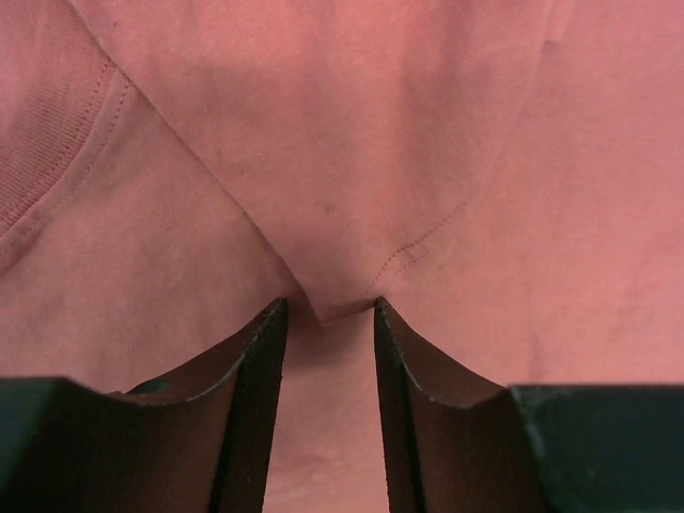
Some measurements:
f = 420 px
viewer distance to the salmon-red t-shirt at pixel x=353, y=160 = 134 mm
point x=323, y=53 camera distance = 121 mm
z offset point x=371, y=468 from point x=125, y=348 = 45 mm
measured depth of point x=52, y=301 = 128 mm
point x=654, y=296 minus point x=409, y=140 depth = 55 mm
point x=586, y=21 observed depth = 139 mm
